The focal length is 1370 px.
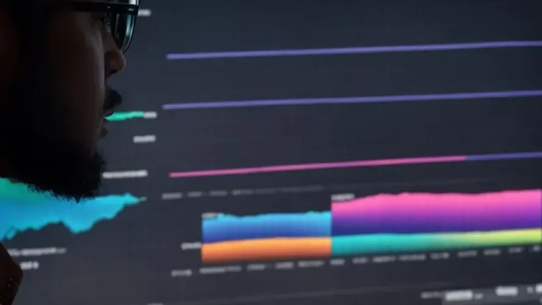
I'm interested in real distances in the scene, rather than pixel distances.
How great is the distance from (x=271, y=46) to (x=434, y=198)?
0.89ft

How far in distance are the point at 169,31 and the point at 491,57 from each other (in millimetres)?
407

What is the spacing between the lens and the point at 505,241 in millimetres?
1672

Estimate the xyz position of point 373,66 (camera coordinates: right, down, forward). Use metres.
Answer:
(0.12, -0.10, 1.63)

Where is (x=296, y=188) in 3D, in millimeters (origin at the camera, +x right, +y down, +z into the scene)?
(30, 42, 1592)

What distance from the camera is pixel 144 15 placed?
1.54 m

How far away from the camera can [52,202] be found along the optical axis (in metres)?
1.51

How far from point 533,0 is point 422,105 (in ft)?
0.65

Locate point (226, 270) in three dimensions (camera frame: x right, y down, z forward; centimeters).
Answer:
(-5, 14, 157)

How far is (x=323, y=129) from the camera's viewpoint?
1.61m

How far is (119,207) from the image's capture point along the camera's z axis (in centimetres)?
154

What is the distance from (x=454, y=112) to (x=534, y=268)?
22cm

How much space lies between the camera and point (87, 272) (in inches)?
59.9

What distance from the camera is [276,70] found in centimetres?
159

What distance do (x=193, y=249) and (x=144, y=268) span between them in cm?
6

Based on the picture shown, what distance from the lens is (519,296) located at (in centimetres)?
168

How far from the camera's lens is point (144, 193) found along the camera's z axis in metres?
1.55

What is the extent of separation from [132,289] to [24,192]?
0.16 metres
